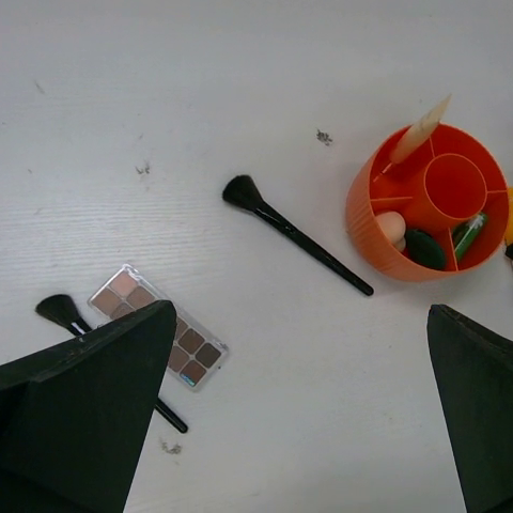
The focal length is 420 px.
If this image were rotated 180 degrees, which side of the eyeshadow palette near <191, 341> would the gripper be on, right or left?
A: right
B: left
B: left

After mirroring the image left-to-right, would the eyeshadow palette near <191, 341> sit to the left or right of the sponge near <391, 227>?
A: left
B: right
B: right

To check whether a tray fits between them, you run a ruler from the green tube near <468, 235> toward the sponge near <391, 227>. Which way in the picture does it point, left or right?
A: right
B: left
B: left

